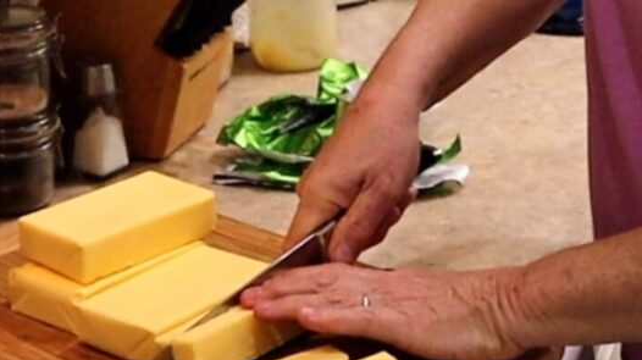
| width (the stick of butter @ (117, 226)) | 0.05 metres. |
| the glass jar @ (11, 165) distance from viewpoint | 1.59 metres. |
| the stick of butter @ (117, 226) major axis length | 0.13 metres. |
